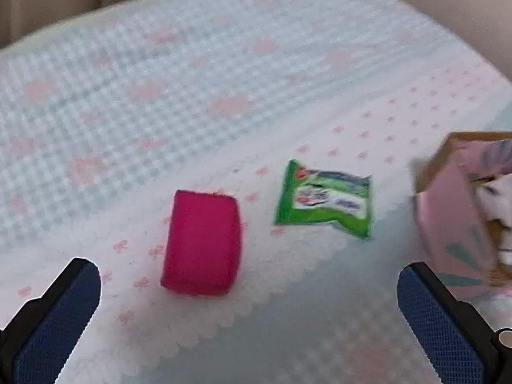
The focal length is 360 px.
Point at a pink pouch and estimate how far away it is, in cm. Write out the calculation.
Pixel: (203, 240)
Edge pixels: (196, 295), (212, 194)
Apparent size = √((212 − 196)² + (295 − 194)²) = 102 px
Actual size ≈ 9.8 cm
Depth = focal length × actual size ÷ apparent size = 360 × 9.8 ÷ 102 = 34.6 cm
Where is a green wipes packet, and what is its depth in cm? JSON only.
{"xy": [337, 198], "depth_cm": 34.7}
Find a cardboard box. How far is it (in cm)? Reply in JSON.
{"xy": [462, 250], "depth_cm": 31.0}
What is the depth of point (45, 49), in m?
0.441
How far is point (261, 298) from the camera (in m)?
0.324
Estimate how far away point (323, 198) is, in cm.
34.6
